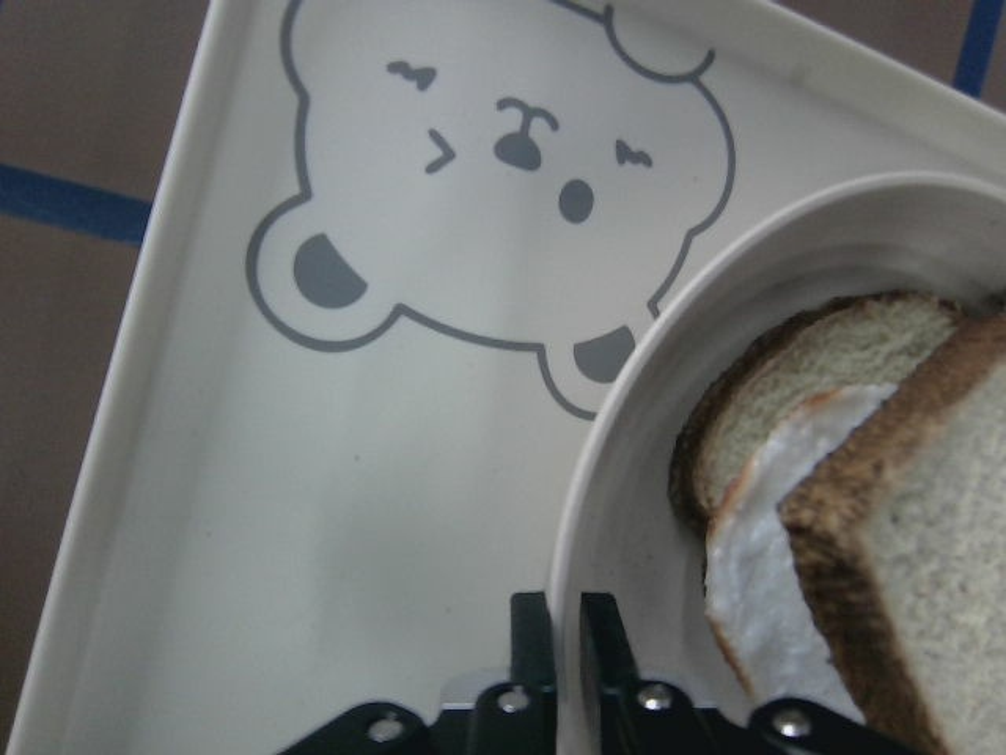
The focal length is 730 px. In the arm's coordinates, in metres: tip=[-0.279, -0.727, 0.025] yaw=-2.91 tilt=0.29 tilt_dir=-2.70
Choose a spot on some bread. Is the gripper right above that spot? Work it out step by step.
Bread: pixel (860, 338)
Going straight down, the gripper lands at: (563, 641)
Gap right in the picture ≈ 0.077 m
Gap up in the picture ≈ 0.066 m
Picture right, in the arm's axes = (cos(yaw), sin(yaw)) = (cos(-2.91), sin(-2.91)) = (-0.973, -0.230)
Picture up, in the arm's axes = (-sin(yaw), cos(yaw)) = (0.230, -0.973)
Move = gap right × picture right + gap up × picture up = 0.077 × (-0.973, -0.230) + 0.066 × (0.230, -0.973) = (-0.060, -0.082) m
Target = tip + move = (-0.279, -0.727) + (-0.060, -0.082) = (-0.339, -0.809) m
Length of the move = √((-0.060)² + (-0.082)²) = 0.102 m
Lined up (within 0.02 m)? 0.102 ≥ 0.02, so no
